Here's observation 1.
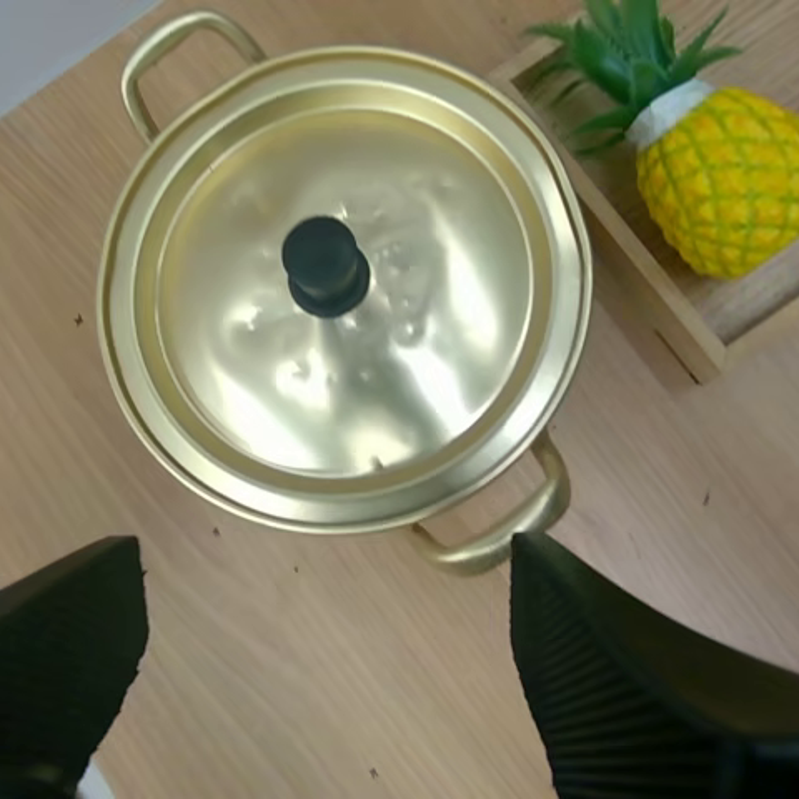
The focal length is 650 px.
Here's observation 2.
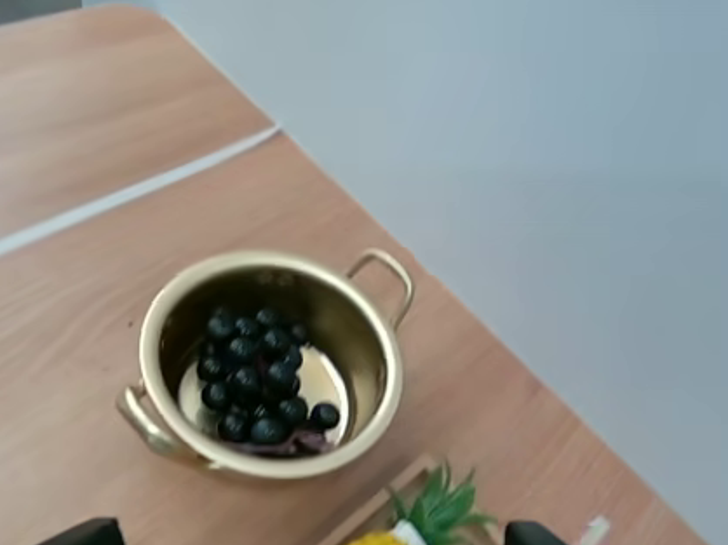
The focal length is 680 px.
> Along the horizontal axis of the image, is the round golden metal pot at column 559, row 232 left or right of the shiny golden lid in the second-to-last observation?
Right.
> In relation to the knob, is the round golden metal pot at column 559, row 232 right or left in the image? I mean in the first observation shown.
Right.
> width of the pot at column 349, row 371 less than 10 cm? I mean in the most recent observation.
No.
